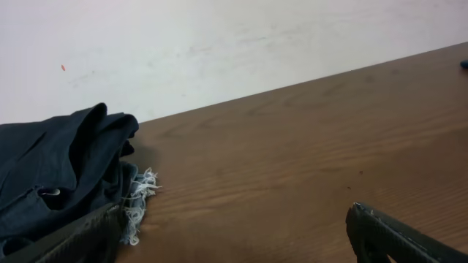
What side-to-side motion aligns the claw with the navy garment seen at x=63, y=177 (centimeters)?
17.7 to the left
Robot, how far forward along the approach axis is the navy garment from your fingertips (centimeters)? Digits only.
12.5
